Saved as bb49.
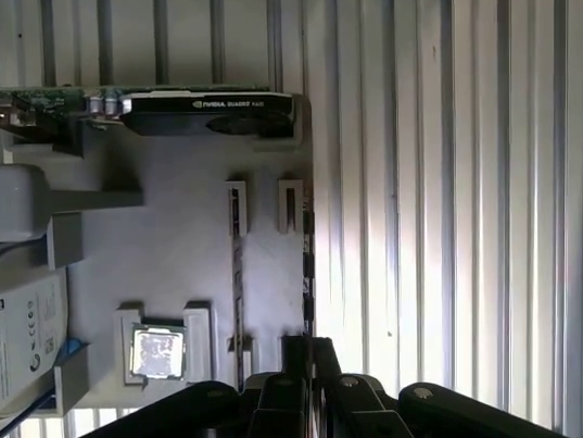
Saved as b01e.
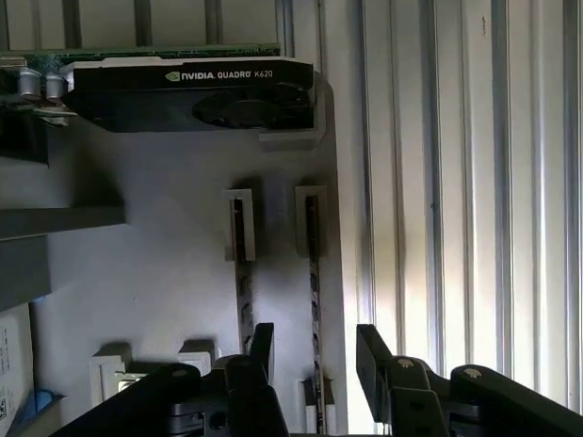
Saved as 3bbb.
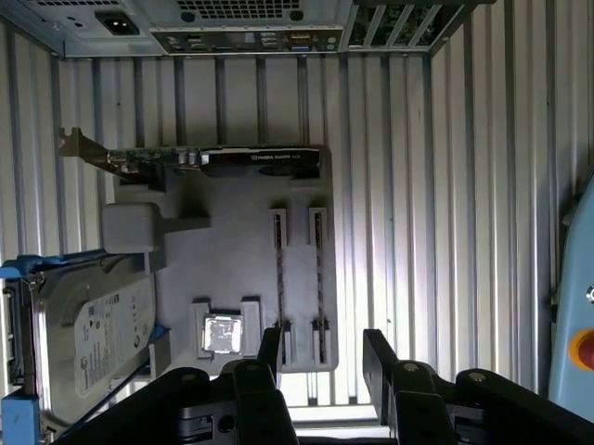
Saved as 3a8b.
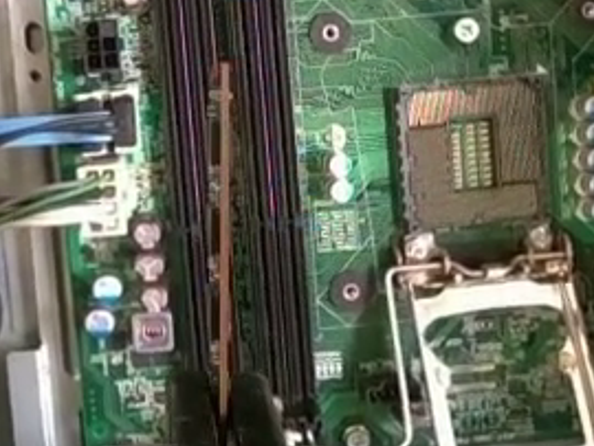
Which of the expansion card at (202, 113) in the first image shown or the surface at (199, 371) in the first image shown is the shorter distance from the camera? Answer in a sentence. Of the expansion card at (202, 113) in the first image shown and the surface at (199, 371) in the first image shown, the lower depth value goes to the expansion card at (202, 113) in the first image shown.
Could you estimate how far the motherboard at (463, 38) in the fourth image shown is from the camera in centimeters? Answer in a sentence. In camera coordinates, the motherboard at (463, 38) in the fourth image shown has a depth of 25.2 cm.
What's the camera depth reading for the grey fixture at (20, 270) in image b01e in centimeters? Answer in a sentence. The grey fixture at (20, 270) in image b01e has a depth from the camera of 18.1 cm.
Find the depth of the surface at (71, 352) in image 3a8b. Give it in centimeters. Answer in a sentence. By my estimate, the surface at (71, 352) in image 3a8b is 25.3 cm from the camera.
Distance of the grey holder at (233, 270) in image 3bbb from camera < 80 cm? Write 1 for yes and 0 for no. 1
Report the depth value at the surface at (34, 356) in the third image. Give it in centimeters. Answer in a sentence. The distance between the lens and the surface at (34, 356) in the third image is 20.0 cm.
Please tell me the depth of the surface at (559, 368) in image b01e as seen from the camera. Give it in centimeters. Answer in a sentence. The photo places the surface at (559, 368) in image b01e at a depth of 21.7 cm.
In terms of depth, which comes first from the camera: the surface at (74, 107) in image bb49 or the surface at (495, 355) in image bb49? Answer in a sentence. From the camera's viewpoint, the closer of the surface at (74, 107) in image bb49 and the surface at (495, 355) in image bb49 is the surface at (74, 107) in image bb49.
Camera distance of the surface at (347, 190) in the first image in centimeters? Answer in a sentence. Along the camera's viewing axis, the surface at (347, 190) in the first image is 30.1 cm out.
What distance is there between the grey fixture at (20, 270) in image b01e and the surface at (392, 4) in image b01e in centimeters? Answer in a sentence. A straight line from the grey fixture at (20, 270) in image b01e to the surface at (392, 4) in image b01e would be 23.8 cm long.
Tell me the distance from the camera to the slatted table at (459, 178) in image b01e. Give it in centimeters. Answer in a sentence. From the lens, the slatted table at (459, 178) in image b01e is about 20.8 cm away.
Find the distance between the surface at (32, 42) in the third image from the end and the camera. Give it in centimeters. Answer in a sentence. From where the picture was taken, the surface at (32, 42) in the third image from the end is about 20.2 cm away.
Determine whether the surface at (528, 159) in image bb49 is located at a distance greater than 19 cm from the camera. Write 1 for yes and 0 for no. 1
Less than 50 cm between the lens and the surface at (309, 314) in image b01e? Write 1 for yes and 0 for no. 1
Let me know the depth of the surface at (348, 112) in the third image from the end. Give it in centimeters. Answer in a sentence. The estimated depth of the surface at (348, 112) in the third image from the end from the camera is 20.4 cm.
